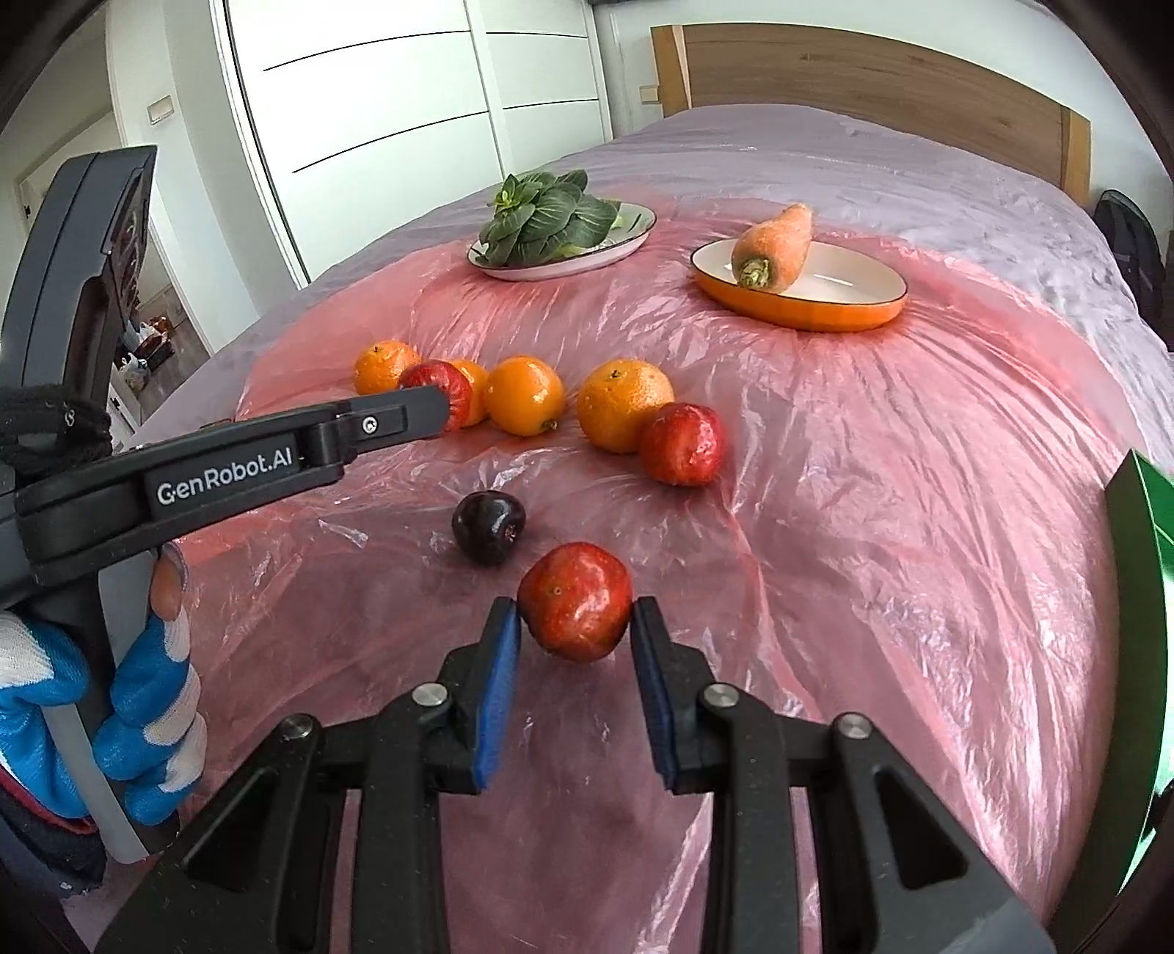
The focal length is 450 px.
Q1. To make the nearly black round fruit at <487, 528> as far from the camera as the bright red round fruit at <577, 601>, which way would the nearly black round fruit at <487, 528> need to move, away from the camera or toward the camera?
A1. Toward the camera

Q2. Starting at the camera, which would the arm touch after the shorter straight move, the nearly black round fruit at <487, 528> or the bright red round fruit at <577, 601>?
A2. The bright red round fruit

